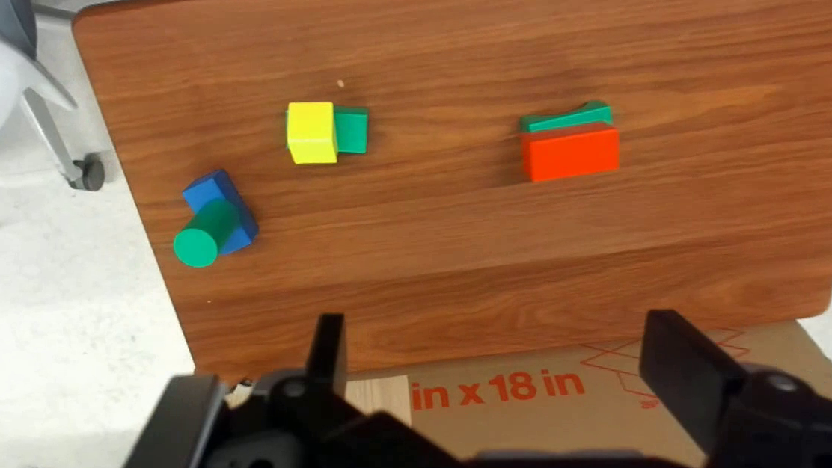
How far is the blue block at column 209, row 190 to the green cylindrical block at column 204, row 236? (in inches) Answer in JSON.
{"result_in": 2.5}
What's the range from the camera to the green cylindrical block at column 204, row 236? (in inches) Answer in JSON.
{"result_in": 14.4}
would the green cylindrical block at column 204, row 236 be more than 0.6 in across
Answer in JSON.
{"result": true}
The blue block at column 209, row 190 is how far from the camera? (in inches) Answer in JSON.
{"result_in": 16.4}
